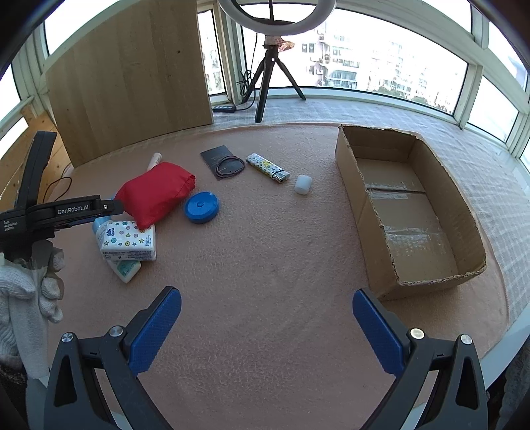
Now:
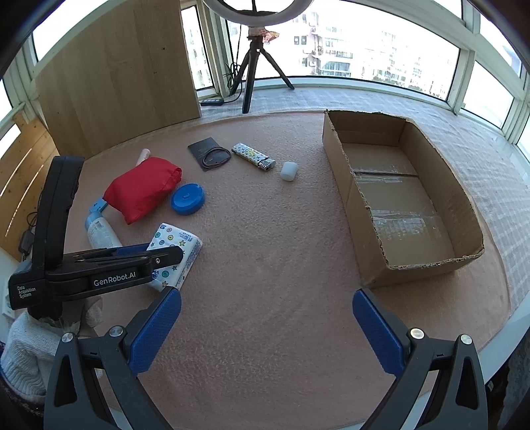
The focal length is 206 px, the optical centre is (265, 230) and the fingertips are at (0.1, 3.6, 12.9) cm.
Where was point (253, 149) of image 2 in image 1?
[268, 160]
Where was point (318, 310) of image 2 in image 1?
[329, 321]
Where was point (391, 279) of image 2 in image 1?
[399, 293]
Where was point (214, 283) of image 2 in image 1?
[228, 294]
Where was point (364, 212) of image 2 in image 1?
[378, 230]
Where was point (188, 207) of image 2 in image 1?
[203, 216]
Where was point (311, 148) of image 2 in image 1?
[324, 162]
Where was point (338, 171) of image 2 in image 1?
[351, 187]
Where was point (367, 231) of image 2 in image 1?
[380, 248]
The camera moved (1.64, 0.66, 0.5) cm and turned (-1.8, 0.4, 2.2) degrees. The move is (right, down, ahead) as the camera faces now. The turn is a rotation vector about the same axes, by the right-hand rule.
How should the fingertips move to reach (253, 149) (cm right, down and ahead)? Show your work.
Same point in image 1: (268, 160)
Lens distortion: small
Corrected for the turn = (268, 160) rotated by (1.8, -0.4, -2.2) degrees = (264, 153)
Disparity in x = 264 − 253 = 11 px
Pixels from centre = 264 − 265 = -1 px
Depth = (focal length × move right − pixels from centre × move ahead) ÷ disparity = (206 × 1.64 − (-1) × 0.5) ÷ 11 = (337.84 − (-0.5)) ÷ 11 = 338.34 ÷ 11 = 30.8 cm
Right of the camera ≈ -1.9 cm
Down from the camera ≈ -12.8 cm
From the fingertips = (right, down, depth) − fingertips = (-1.9, -12.8, 30.8) − (0.1, 3.6, 12.9) = (-2.0, -16.4, 17.9) cm
If I closed now, would that point be between the fingertips? no
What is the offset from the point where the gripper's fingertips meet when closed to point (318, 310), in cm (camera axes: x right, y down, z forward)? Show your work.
Same point in image 1: (329, 321)
Lens distortion: too large to triangulate
Estimated depth ≈ 18.8 cm
Right of the camera ≈ 5.2 cm
Down from the camera ≈ 7.9 cm
From the fingertips = (right, down, depth) − fingertips = (5.2, 7.9, 18.8) − (0.1, 3.6, 12.9) = (5.1, 4.3, 5.9) cm
If I closed now, would that point be between the fingertips? no
